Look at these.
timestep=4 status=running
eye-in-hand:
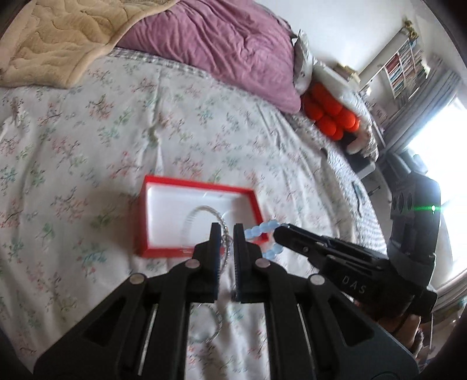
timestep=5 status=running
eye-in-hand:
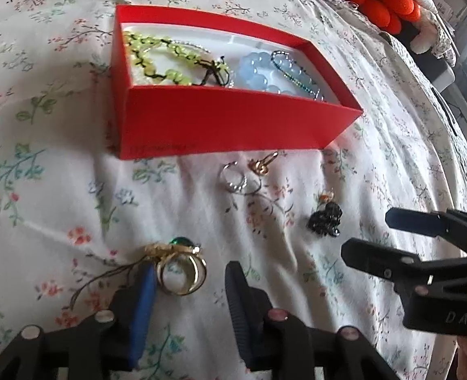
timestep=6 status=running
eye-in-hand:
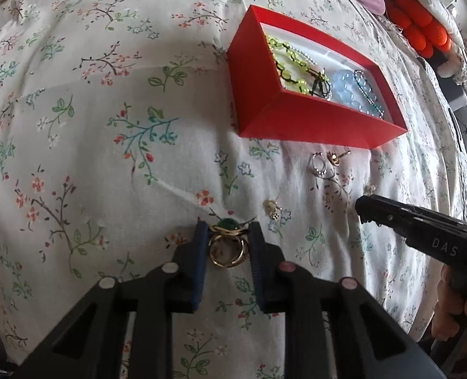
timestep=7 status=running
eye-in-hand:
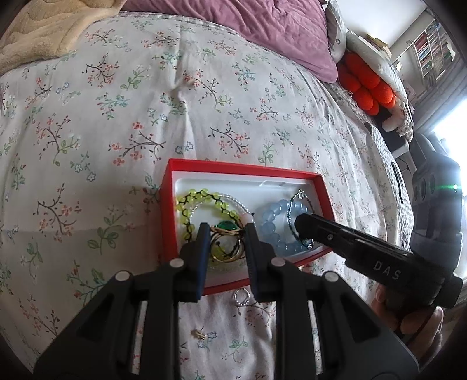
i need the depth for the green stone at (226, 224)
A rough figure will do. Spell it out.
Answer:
Five inches
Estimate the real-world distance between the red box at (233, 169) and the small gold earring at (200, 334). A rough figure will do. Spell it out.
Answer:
Six inches
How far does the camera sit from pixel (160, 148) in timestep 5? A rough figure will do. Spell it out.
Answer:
Six inches
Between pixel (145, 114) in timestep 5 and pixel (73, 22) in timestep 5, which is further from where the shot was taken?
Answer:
Pixel (73, 22) in timestep 5
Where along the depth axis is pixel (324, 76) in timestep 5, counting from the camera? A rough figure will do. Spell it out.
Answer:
Eight inches
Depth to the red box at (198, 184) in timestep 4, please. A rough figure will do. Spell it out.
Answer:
Ten inches
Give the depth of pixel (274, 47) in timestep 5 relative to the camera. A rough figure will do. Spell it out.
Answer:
Eight inches
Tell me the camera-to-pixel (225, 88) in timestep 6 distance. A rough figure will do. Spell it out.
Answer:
Six inches
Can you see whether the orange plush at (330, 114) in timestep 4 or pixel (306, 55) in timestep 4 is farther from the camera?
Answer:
The orange plush at (330, 114) in timestep 4
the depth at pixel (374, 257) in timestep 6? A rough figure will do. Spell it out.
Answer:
Seven inches
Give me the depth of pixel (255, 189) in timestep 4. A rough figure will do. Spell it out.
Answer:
Fifteen inches
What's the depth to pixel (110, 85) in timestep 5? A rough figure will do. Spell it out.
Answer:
Six inches
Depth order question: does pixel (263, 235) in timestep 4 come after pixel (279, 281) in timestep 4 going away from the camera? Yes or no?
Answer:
Yes
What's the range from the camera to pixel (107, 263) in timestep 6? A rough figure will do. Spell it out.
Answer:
Four inches
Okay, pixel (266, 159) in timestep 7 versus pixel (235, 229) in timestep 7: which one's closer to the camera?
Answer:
Pixel (235, 229) in timestep 7
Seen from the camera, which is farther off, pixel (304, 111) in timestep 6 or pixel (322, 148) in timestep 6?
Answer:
Pixel (322, 148) in timestep 6
